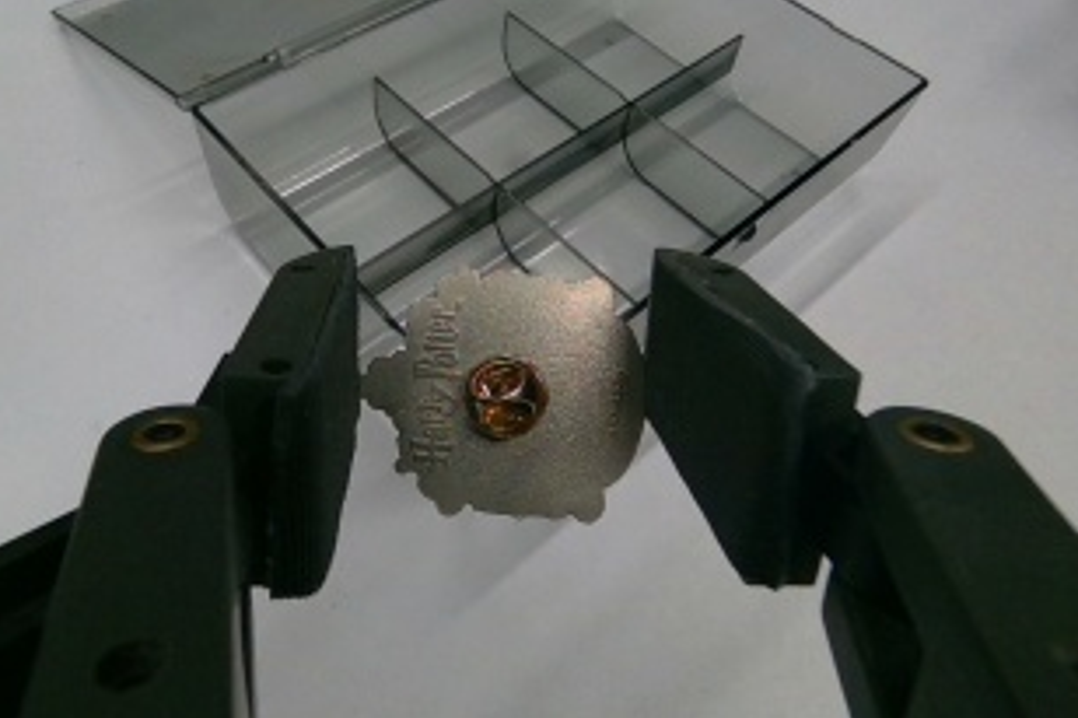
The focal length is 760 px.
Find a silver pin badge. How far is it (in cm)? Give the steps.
Pixel: (505, 390)
Opposite edges: (498, 512), (510, 274)
Apparent span = √((510 - 498)² + (512 - 274)²) = 238 px
Actual span ≈ 3.2 cm
Depth = focal length · actual span / apparent span = 760 · 3.2 / 238 = 10.2 cm
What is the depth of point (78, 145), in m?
0.26
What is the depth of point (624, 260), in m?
0.24
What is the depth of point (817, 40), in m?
0.25
